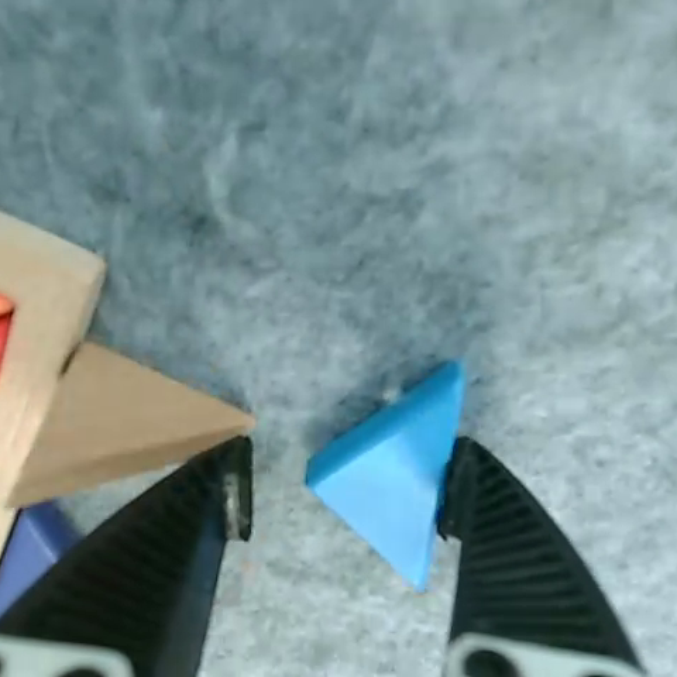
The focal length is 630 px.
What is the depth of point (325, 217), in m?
0.100
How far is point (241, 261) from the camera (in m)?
0.104
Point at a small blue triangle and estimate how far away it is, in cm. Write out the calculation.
Pixel: (391, 457)
Edge pixels: (317, 451), (444, 477)
Size in pixels = √((444 - 317)² + (477 - 451)²) = 130 px
Actual size ≈ 2.3 cm
Distance from the camera = focal length × actual size / size in pixels = 630 × 2.3 / 130 = 11.1 cm
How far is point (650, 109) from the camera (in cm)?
9.0
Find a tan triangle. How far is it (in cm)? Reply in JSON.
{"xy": [114, 418], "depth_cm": 10.8}
